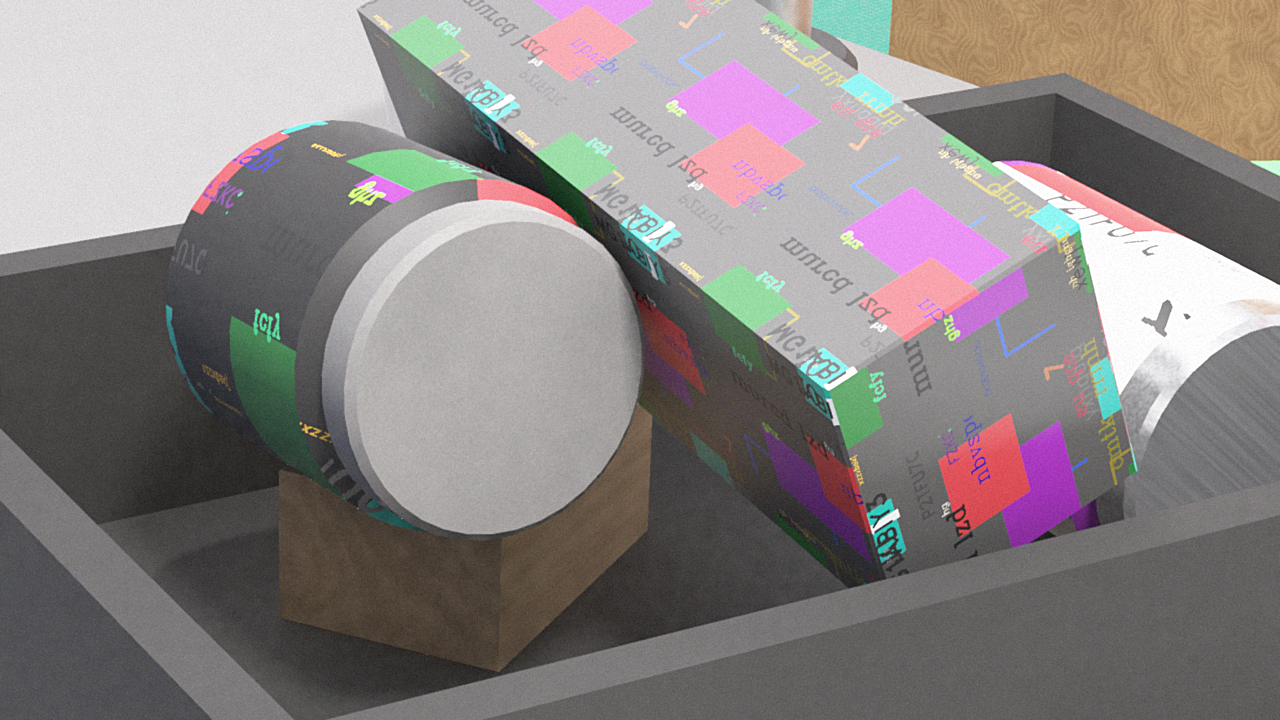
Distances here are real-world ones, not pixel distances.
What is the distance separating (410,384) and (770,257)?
8.1cm

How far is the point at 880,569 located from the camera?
0.74m

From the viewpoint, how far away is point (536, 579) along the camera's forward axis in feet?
2.75

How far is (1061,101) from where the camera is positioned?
1007mm

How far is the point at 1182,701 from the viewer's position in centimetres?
76.0

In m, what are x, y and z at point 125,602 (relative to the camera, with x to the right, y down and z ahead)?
(-0.102, 0.048, 0.699)

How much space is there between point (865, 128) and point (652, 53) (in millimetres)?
66

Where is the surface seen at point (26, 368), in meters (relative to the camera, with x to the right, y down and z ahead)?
(-0.151, 0.002, 0.866)

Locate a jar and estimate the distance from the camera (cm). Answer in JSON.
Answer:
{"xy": [406, 329], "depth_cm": 74.5}

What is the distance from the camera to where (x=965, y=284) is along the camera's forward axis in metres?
0.72

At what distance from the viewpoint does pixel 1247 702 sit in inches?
30.35

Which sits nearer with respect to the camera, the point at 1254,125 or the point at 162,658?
the point at 162,658

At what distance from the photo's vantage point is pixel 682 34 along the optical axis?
0.81 m

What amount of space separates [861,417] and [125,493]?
25.3cm

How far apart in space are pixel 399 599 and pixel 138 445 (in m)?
0.10

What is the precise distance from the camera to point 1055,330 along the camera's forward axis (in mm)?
732

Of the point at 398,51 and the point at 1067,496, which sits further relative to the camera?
the point at 398,51

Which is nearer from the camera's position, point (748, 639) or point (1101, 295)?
point (748, 639)
